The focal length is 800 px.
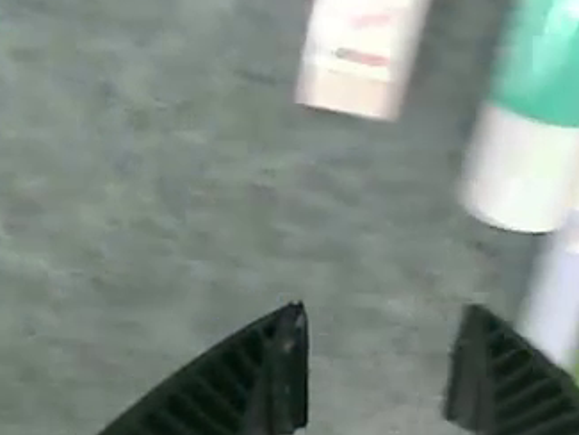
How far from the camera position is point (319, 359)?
7.48 inches

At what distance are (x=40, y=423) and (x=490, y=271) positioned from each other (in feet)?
0.39

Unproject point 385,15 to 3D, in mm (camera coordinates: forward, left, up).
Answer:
(139, -17, 35)

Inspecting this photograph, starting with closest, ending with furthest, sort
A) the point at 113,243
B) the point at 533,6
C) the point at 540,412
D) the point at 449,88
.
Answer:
1. the point at 540,412
2. the point at 533,6
3. the point at 449,88
4. the point at 113,243

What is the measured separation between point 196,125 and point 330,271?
43 mm

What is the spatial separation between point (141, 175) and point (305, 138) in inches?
1.43

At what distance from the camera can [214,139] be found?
169 millimetres

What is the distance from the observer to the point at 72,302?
0.19m

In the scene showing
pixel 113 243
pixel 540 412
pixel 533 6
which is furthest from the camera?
pixel 113 243

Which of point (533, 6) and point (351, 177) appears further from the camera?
point (351, 177)

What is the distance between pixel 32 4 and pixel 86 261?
0.186 ft

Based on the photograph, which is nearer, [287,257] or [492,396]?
[492,396]

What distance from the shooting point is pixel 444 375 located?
187 millimetres

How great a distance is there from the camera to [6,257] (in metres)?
0.19

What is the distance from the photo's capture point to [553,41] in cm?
13.5

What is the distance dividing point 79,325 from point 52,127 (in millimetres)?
49

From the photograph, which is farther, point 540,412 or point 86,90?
point 86,90

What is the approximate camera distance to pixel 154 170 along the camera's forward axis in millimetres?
174

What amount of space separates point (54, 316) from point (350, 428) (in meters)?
0.07

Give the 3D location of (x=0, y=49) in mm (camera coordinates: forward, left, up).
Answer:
(167, 57, 34)

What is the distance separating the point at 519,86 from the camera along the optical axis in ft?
0.46

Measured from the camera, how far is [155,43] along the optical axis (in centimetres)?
16.2

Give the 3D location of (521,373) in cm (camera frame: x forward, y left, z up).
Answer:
(11.2, -3.3, -2.2)
